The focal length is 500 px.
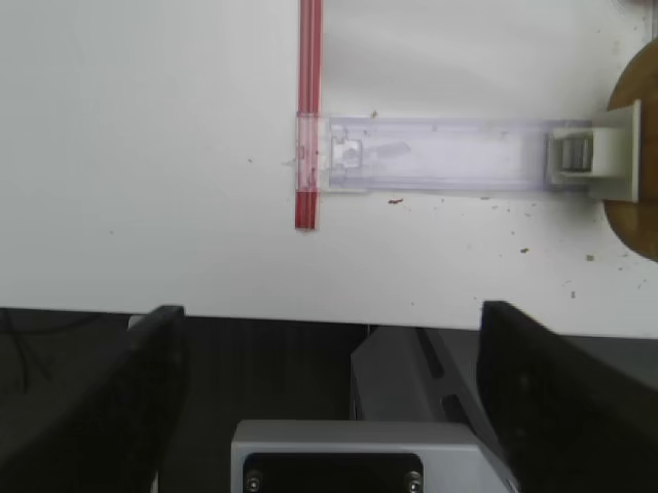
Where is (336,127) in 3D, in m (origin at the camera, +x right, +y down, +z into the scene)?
(0.003, -0.047, 0.250)

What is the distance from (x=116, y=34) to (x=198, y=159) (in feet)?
0.240

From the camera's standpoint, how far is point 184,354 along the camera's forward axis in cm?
11.7

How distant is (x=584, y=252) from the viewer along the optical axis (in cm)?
25.0

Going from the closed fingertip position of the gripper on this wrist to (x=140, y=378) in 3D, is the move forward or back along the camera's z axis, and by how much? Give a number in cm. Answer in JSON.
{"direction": "back", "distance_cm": 2.8}

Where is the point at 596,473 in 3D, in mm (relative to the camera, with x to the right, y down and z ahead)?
(37, 35, 71)

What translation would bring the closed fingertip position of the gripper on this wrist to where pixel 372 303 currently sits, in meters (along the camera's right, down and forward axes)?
(0.021, 0.013, 0.136)

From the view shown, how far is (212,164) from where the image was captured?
0.836 feet

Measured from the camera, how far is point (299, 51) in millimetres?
248

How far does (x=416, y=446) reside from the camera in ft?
0.767

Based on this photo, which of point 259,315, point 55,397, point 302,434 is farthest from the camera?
point 259,315

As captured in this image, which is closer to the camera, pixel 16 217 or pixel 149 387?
pixel 149 387

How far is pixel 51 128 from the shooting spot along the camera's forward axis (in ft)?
0.843

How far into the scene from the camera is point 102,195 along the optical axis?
25.9cm

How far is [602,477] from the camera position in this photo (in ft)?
0.228

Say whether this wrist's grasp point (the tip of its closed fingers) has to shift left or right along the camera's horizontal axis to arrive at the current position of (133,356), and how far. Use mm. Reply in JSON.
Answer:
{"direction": "left", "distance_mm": 37}

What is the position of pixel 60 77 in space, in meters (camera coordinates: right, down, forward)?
(-0.135, -0.073, 0.255)

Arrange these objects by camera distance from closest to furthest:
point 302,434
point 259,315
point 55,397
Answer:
point 55,397 < point 302,434 < point 259,315

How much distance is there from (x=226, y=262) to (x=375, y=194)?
8.4cm

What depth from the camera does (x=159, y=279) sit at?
10.28 inches

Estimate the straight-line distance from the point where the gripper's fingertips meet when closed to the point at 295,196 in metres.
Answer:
0.141

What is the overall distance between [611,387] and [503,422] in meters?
0.033

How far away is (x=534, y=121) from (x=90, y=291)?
0.785 ft

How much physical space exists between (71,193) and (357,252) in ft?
0.489

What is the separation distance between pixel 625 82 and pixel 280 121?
15.4 cm

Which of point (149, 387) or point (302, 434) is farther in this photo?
point (302, 434)

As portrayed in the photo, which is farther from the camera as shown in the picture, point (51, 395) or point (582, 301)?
point (582, 301)
